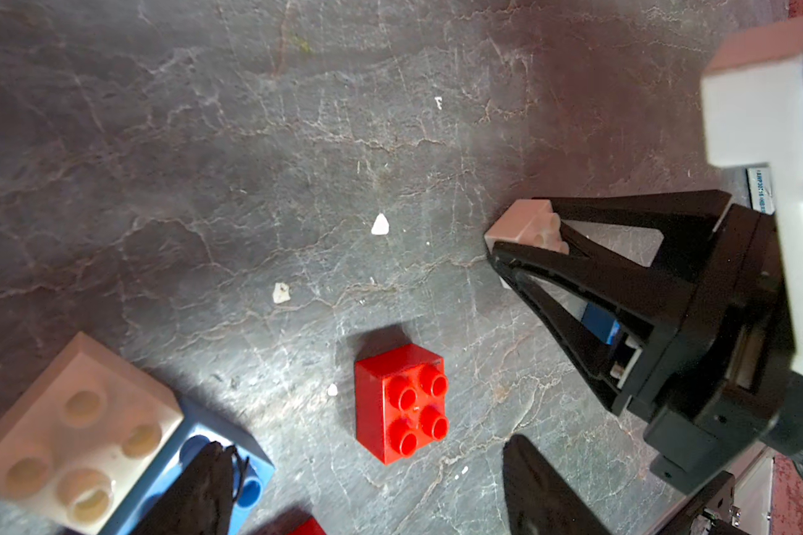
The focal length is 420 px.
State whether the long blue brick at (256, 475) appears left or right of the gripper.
Left.

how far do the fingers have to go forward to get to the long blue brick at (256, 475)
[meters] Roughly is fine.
About 0.02 meters.

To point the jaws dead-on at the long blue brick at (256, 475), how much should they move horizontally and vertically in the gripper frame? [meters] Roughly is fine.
Left: 0.03 meters / down: 0.03 meters.

